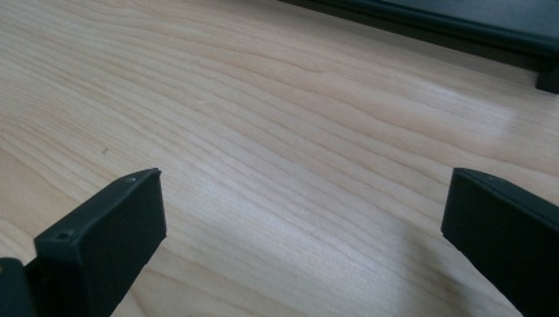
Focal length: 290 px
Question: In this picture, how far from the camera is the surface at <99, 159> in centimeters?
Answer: Around 13.3 centimeters

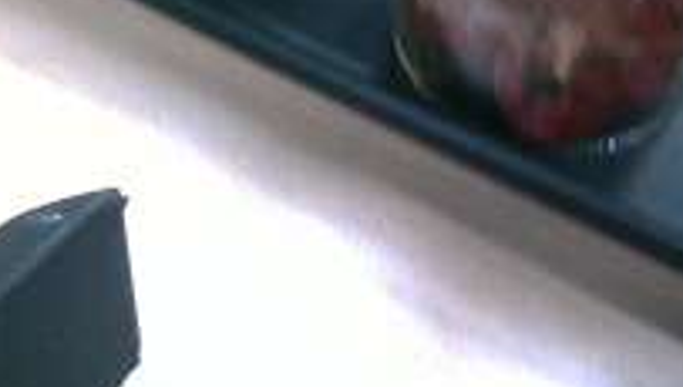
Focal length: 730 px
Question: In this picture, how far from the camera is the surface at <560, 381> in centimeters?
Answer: Around 12.5 centimeters

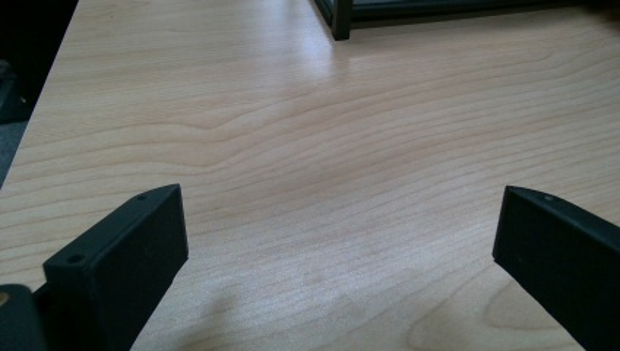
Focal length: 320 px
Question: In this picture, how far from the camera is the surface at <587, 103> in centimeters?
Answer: Around 17.5 centimeters

